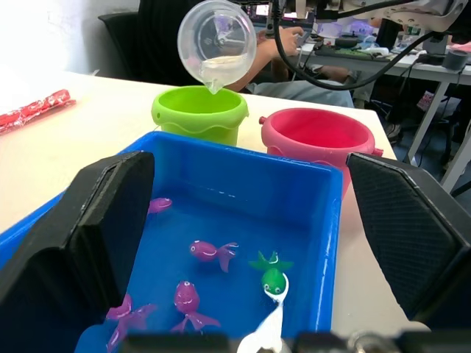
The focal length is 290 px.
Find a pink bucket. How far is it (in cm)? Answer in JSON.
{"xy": [319, 136], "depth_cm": 34.8}
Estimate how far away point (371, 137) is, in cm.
28.3
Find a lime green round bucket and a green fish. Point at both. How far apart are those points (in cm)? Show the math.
Lime green round bucket: at (179, 114), depth ≈ 31.0 cm
Green fish: at (274, 282), depth ≈ 20.8 cm
Difference in the image plane ≈ 16.8 cm
Depth difference = 31.0 - 20.8 = 10.2 cm
Distance = √(difference in the image plane² + depth difference²) = √(16.8² + 10.2²) = 19.7 cm
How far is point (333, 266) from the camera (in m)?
0.165
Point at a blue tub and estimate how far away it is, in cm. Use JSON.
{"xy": [266, 202], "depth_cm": 27.5}
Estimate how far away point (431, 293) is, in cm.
6.1
